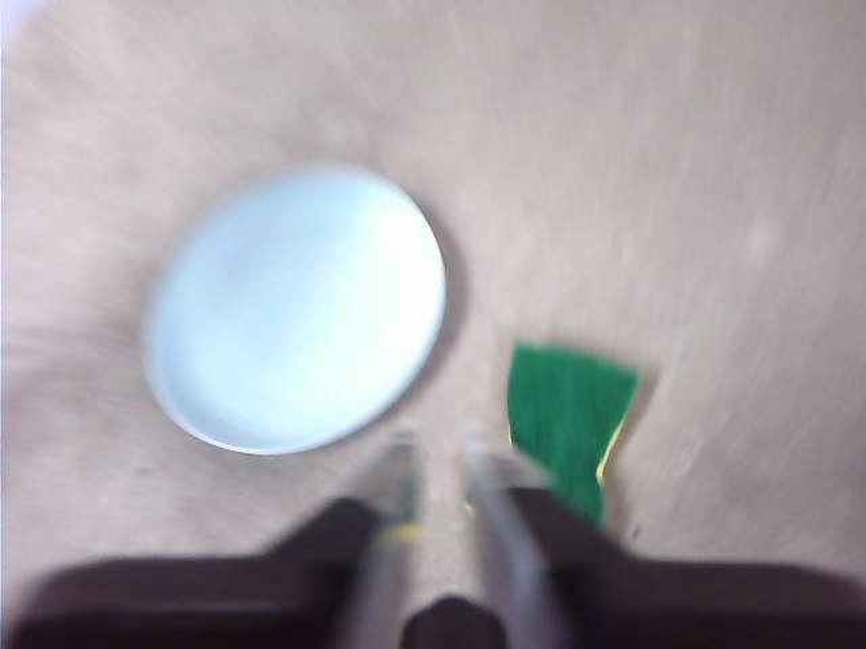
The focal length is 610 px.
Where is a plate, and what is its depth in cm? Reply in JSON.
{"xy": [299, 304], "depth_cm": 41.3}
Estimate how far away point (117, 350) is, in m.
0.438
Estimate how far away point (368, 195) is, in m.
0.422
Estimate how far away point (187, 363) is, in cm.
40.5
